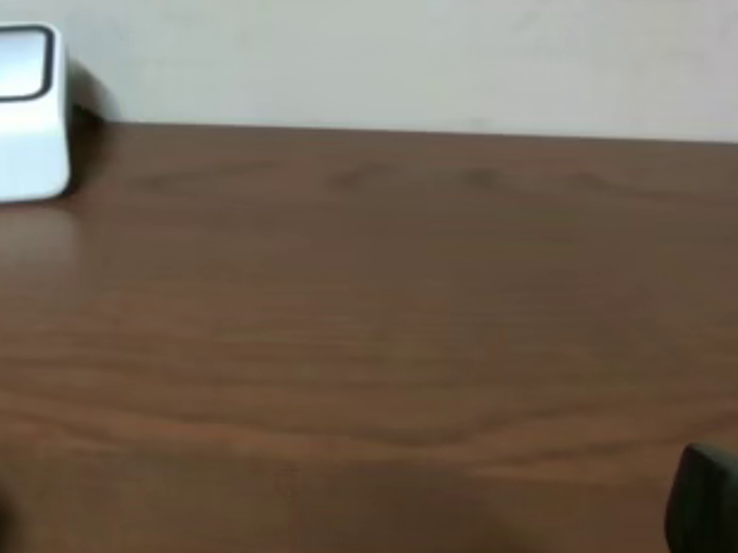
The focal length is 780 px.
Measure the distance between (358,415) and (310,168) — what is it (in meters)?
0.245

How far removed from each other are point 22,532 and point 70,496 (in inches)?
0.87

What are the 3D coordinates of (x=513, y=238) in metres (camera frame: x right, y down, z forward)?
(0.085, -0.024, 0.482)

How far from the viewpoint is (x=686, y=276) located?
18.03 inches

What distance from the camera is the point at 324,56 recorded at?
57.4 centimetres

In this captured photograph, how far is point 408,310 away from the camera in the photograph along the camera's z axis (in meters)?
0.414

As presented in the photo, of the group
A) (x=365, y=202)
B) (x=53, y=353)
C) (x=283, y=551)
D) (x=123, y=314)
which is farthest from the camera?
(x=365, y=202)

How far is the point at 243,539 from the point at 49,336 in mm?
157

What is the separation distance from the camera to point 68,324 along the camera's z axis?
0.384 m

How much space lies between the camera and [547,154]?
584mm

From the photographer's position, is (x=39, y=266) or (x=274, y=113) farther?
(x=274, y=113)

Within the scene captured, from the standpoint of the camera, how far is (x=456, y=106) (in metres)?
0.599

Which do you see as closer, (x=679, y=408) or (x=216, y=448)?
(x=216, y=448)

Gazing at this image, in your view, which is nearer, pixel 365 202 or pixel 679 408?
pixel 679 408

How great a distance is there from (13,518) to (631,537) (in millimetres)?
231

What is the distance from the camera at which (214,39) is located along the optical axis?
56.5 centimetres

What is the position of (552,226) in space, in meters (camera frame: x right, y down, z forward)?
(0.111, -0.032, 0.496)

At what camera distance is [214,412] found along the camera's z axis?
0.340 meters

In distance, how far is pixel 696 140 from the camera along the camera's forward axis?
61.7 centimetres

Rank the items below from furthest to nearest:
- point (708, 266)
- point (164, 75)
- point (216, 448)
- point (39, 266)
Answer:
point (164, 75) → point (708, 266) → point (39, 266) → point (216, 448)

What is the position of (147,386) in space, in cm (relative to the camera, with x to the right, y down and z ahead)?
(-10.2, 5.1, 35.0)

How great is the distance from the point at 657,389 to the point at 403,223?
178 mm

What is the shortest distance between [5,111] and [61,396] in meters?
0.210
